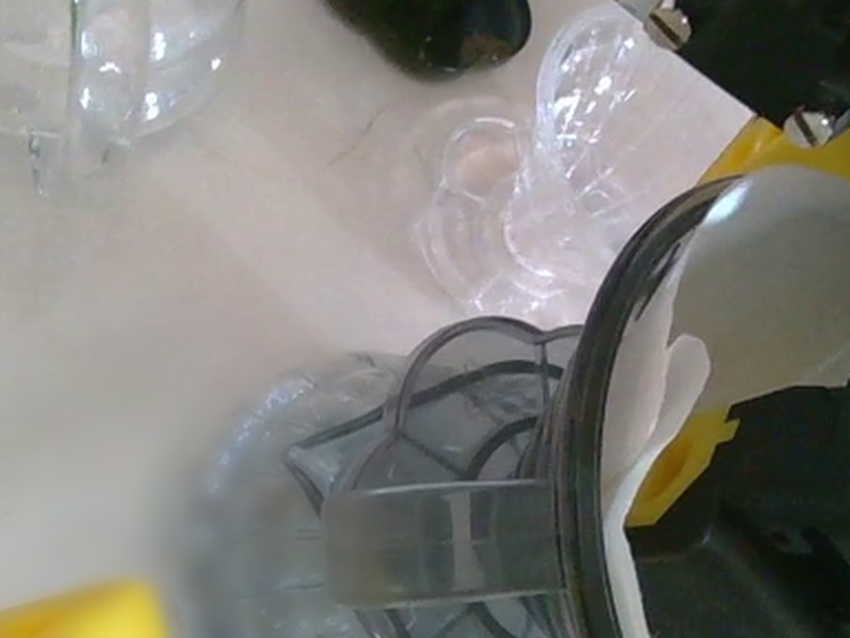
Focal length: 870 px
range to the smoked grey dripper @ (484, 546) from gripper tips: 0.7 inches.
